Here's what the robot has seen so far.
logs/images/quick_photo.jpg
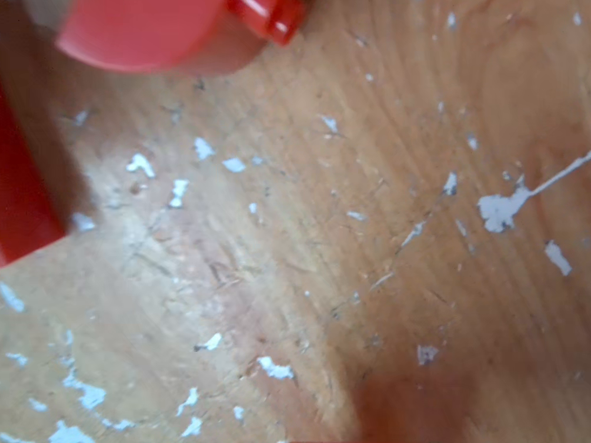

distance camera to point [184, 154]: 10.7 cm.
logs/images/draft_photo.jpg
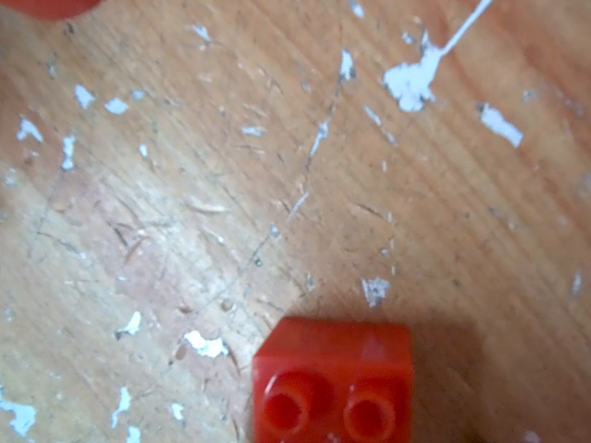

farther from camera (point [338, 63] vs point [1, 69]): Point [1, 69].
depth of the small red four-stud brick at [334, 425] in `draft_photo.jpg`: 7.5 cm.
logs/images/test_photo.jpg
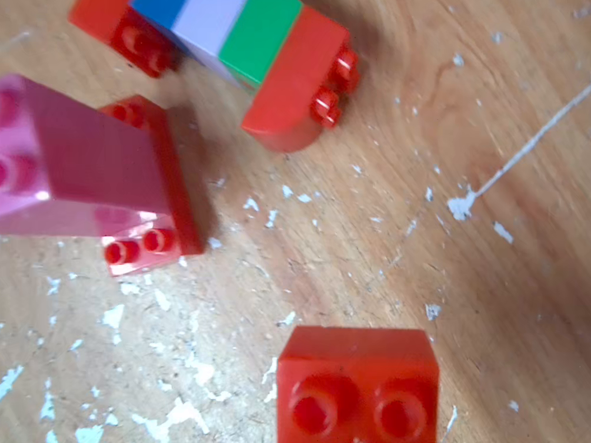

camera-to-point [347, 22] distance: 17.7 cm.
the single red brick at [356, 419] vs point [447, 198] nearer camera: The single red brick at [356, 419].
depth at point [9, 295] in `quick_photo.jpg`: 12.9 cm.
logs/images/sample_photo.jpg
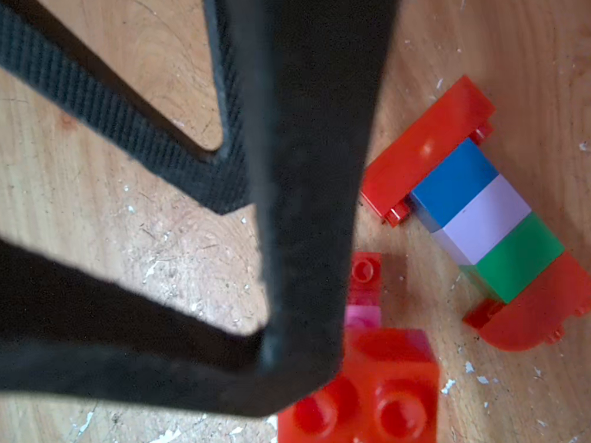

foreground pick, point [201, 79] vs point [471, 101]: Point [471, 101].
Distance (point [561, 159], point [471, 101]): 6.1 cm.
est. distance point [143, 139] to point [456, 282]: 15.5 cm.
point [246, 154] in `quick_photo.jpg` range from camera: 10.4 cm.
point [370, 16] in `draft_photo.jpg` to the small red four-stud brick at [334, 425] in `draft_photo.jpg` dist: 7.9 cm.
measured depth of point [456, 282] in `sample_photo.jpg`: 18.2 cm.
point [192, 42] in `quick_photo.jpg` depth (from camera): 6.6 cm.
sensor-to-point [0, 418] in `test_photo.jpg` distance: 20.5 cm.
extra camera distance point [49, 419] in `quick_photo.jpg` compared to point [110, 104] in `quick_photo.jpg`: 3.4 cm.
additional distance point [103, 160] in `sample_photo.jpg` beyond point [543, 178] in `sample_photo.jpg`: 5.1 cm.
